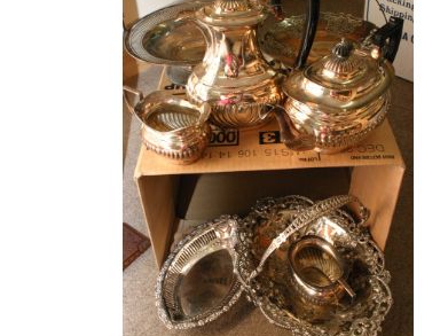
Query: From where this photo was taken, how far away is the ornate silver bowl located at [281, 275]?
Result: 104.3 centimetres or so.
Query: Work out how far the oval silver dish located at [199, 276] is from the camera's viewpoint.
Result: 107.2 centimetres from the camera.
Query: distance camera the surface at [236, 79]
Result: Approximately 93.0 centimetres.
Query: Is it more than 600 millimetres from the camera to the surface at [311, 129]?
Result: Yes.
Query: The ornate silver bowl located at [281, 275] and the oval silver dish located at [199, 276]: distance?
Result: 13.4 centimetres or so.
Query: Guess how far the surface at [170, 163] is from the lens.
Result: I'd say 92.3 centimetres.
